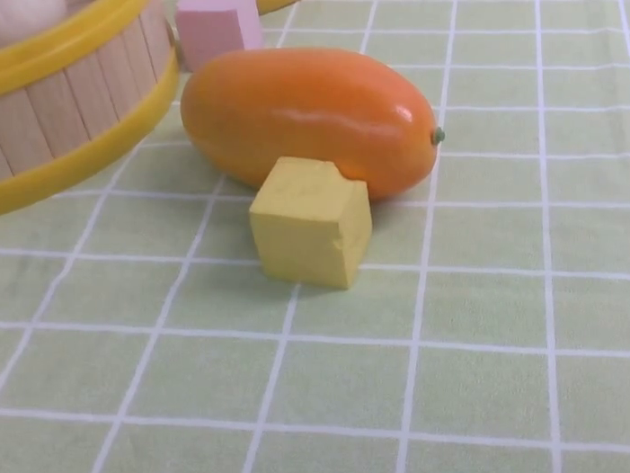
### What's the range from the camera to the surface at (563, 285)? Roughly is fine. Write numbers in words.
thirty-two centimetres

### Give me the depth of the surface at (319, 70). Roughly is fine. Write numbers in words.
thirty-five centimetres

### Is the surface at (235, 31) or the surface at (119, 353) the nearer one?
the surface at (119, 353)

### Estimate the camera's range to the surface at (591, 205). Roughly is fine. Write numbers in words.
thirty-five centimetres

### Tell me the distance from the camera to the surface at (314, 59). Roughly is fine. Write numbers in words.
thirty-five centimetres

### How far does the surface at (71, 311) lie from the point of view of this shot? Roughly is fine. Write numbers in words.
thirty-five centimetres

